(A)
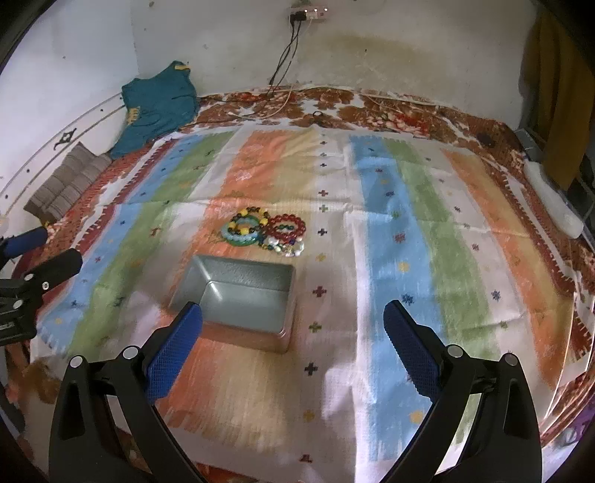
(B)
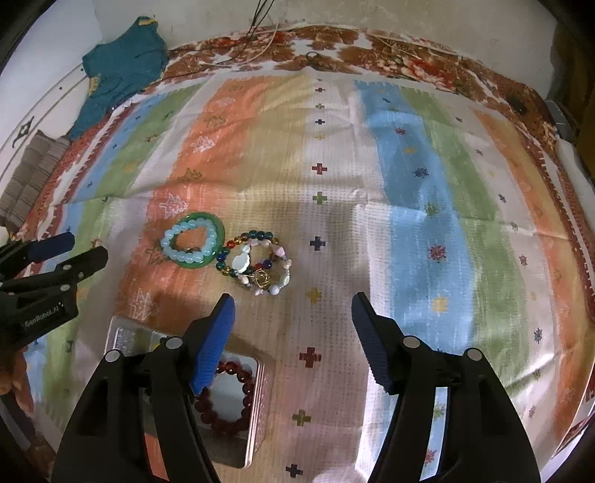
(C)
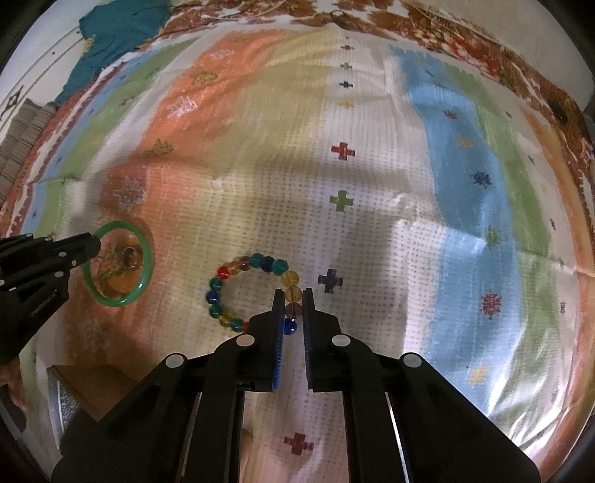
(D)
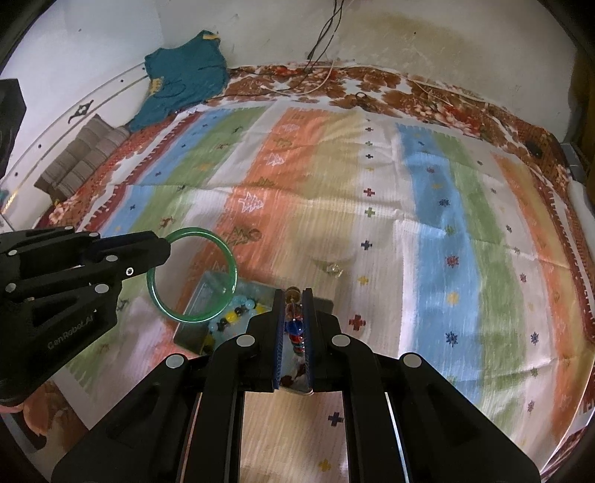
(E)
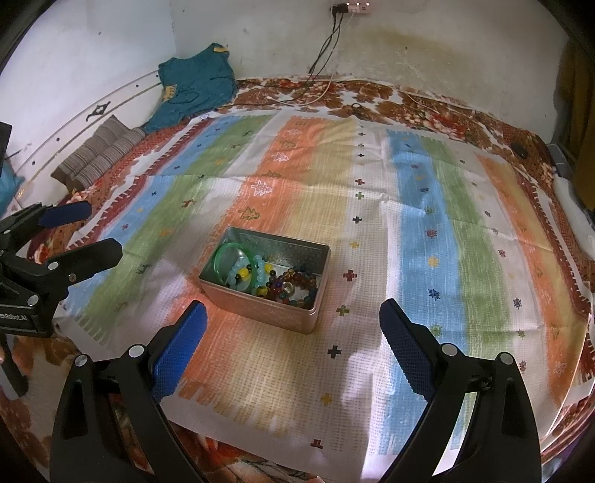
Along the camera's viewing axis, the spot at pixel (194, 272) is 12.5 in out.
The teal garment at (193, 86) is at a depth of 31.1 in.
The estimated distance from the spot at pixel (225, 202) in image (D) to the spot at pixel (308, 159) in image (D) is 7.3 in.
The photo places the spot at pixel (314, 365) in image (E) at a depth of 9.2 in.
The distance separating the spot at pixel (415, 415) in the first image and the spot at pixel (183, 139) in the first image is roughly 38.0 in.
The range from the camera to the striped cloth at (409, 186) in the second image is 10.4 in.
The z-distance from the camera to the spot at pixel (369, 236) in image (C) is 5.9 in.
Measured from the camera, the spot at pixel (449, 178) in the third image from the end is 6.6 in away.
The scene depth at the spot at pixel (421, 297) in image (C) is 5.4 in.
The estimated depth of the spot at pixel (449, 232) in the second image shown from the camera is 9.2 in.
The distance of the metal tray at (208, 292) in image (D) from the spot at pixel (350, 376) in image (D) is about 8.1 in.
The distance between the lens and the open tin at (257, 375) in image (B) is 5.1 in.
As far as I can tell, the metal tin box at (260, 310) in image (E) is 9.8 in from the camera.
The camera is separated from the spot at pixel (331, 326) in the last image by 10.4 in.
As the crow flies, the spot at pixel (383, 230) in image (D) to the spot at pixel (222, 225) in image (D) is 9.7 in.
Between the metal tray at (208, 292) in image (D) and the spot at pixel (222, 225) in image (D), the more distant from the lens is the spot at pixel (222, 225) in image (D).
